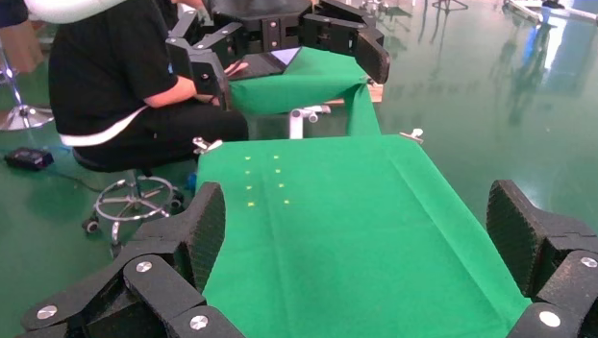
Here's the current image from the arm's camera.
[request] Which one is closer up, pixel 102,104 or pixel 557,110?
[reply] pixel 102,104
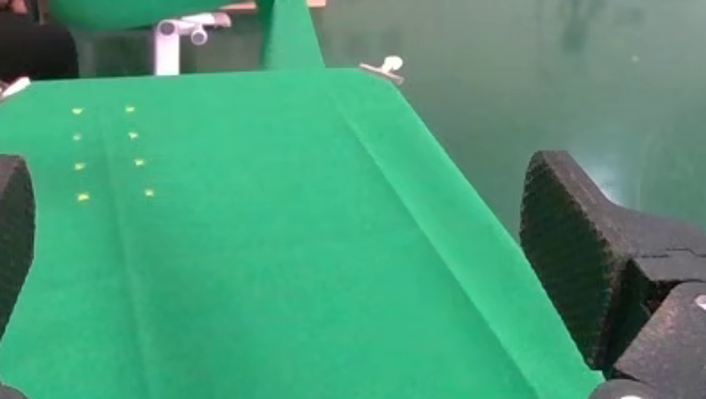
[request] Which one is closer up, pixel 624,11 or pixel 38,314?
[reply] pixel 38,314
